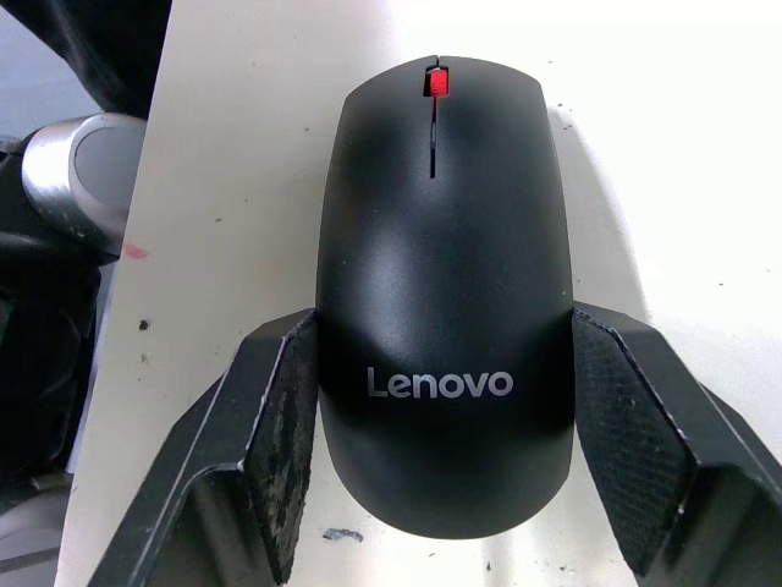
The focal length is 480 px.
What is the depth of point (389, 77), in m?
0.112
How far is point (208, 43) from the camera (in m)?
0.160
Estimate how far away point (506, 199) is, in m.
0.093
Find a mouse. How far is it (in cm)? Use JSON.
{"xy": [444, 296], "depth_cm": 8.5}
